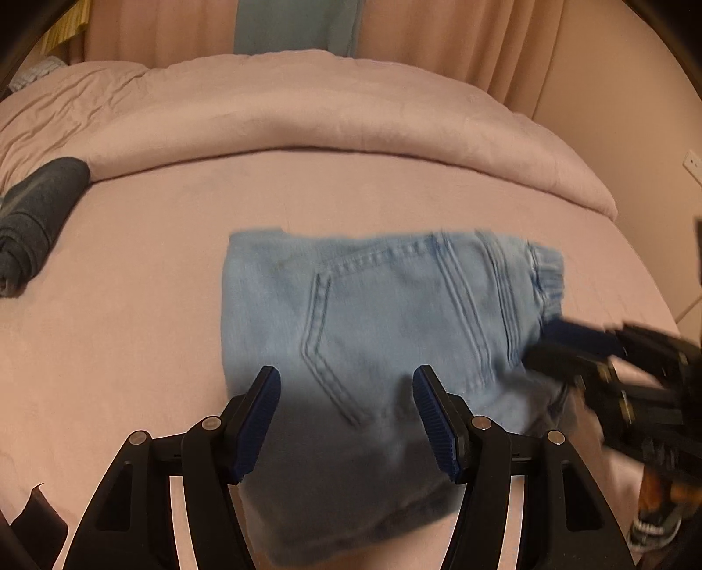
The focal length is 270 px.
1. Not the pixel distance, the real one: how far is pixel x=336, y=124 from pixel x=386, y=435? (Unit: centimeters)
Looks like 34.7cm.
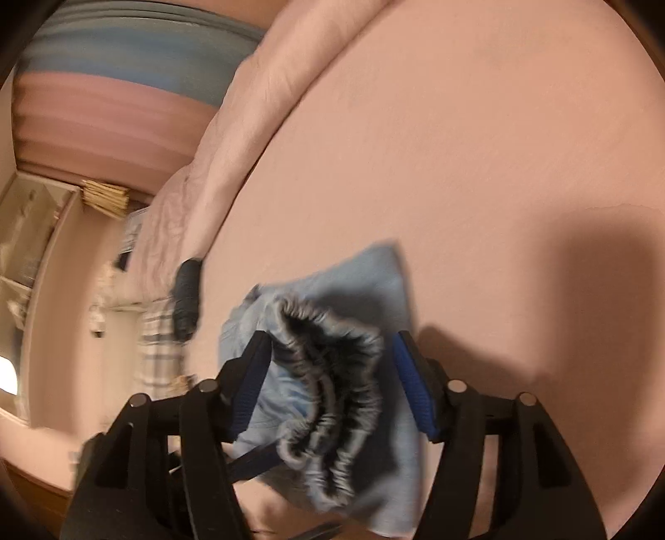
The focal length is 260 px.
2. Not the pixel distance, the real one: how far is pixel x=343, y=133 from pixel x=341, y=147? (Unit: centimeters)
Looks like 1.9cm.
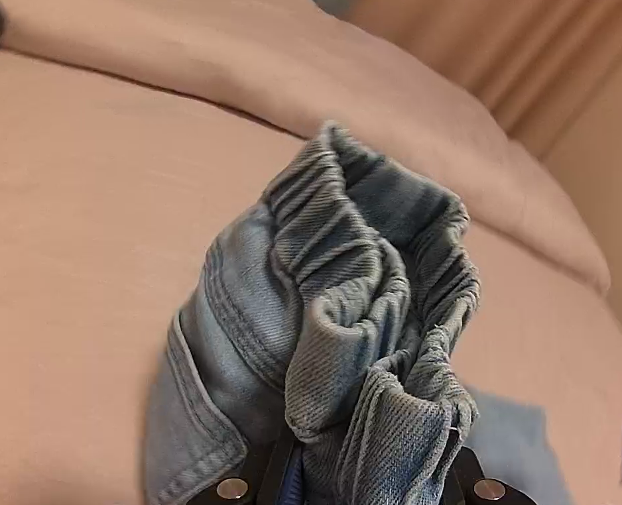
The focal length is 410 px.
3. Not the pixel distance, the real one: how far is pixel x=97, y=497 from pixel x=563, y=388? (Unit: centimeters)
Looks like 44.0cm.
